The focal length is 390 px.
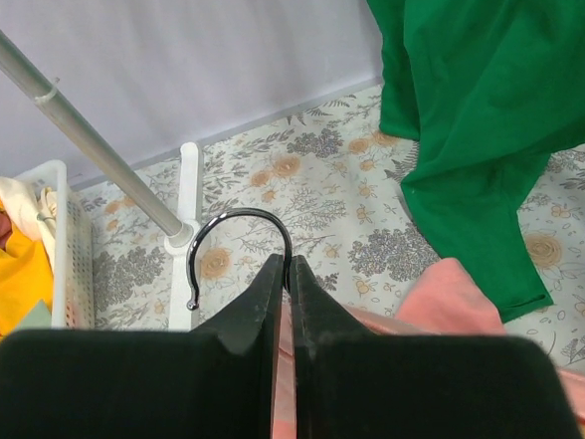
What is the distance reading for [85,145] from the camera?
1.209 feet

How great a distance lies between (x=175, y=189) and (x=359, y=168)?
0.944 feet

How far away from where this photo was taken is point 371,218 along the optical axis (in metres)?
0.466

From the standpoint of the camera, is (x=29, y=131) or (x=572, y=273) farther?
(x=29, y=131)

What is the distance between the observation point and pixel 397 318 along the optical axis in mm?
362

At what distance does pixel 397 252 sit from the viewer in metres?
0.430

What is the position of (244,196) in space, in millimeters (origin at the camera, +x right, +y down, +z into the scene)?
(-69, -33, 551)

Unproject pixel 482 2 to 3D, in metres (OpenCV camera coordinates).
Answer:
(0.164, -0.188, 0.330)

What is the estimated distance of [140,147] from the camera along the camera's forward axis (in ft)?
2.211

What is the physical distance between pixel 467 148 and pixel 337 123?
251 mm

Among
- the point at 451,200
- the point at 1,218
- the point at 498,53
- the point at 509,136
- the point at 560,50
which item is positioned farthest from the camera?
the point at 1,218

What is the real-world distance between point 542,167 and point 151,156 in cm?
59.1

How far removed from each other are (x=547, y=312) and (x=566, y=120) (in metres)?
0.171

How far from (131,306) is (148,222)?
0.135 metres

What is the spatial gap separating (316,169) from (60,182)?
353 millimetres

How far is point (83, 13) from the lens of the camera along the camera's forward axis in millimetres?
492

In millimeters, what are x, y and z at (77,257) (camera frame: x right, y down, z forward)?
(-277, 49, 492)

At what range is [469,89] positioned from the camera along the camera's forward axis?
383 millimetres

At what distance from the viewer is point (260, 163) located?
0.580 m

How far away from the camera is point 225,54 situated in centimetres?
56.4

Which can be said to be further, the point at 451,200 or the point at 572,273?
the point at 451,200

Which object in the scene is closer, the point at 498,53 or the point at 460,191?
the point at 498,53

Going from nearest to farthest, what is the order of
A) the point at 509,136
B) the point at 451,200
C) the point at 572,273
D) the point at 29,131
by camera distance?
1. the point at 509,136
2. the point at 572,273
3. the point at 451,200
4. the point at 29,131
